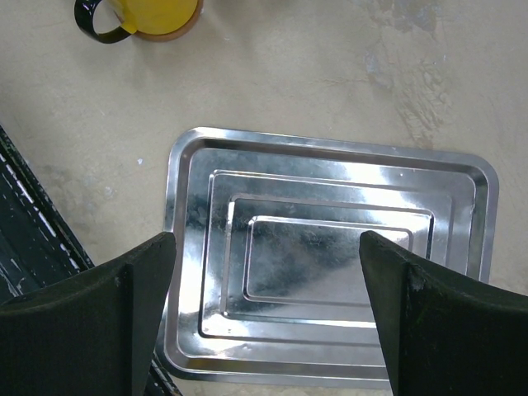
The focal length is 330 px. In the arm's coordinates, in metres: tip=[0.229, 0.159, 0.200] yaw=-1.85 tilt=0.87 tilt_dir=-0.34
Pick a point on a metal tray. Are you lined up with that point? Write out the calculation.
Metal tray: at (268, 214)
Where the gripper would land if it went straight down: (255, 213)
Offset right in the picture ≈ 0.015 m
Offset up in the picture ≈ 0.000 m
Picture right, in the arm's axes = (cos(yaw), sin(yaw)) = (cos(-1.85), sin(-1.85)) = (-0.276, -0.961)
Picture up, in the arm's axes = (-sin(yaw), cos(yaw)) = (0.961, -0.276)
Move = offset right · picture right + offset up · picture up = 0.015 · (-0.276, -0.961) + 0.000 · (0.961, -0.276) = (-0.004, -0.014) m
New position = tip + move = (0.229, 0.159) + (-0.004, -0.014) = (0.225, 0.145) m
Distance to move = √((-0.004)² + (-0.014)²) = 0.015 m
Lined up (within 0.02 m)? 0.015 < 0.02, so yes
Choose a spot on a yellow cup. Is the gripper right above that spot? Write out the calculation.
Yellow cup: at (154, 20)
Where the gripper would land if it went straight down: (255, 213)
Offset right in the picture ≈ -0.091 m
Offset up in the picture ≈ 0.178 m
Picture right, in the arm's axes = (cos(yaw), sin(yaw)) = (cos(-1.85), sin(-1.85)) = (-0.276, -0.961)
Picture up, in the arm's axes = (-sin(yaw), cos(yaw)) = (0.961, -0.276)
Move = offset right · picture right + offset up · picture up = -0.091 · (-0.276, -0.961) + 0.178 · (0.961, -0.276) = (0.196, 0.038) m
New position = tip + move = (0.229, 0.159) + (0.196, 0.038) = (0.425, 0.197) m
Distance to move = √(0.196² + 0.038²) = 0.200 m
Lined up (within 0.02 m)? 0.200 ≥ 0.02, so no
